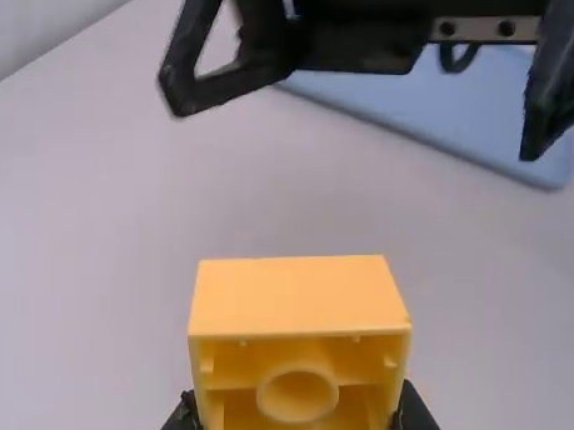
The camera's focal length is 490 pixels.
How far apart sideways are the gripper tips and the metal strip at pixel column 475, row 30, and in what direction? Approximately 7.4 centimeters to the right.
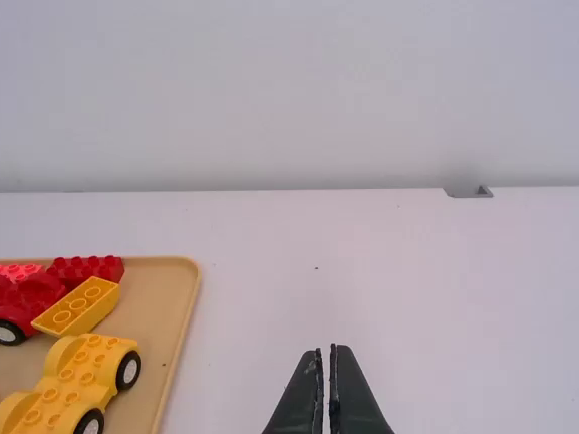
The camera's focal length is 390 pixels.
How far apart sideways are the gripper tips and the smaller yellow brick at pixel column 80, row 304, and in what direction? Approximately 20.1 centimeters to the left.
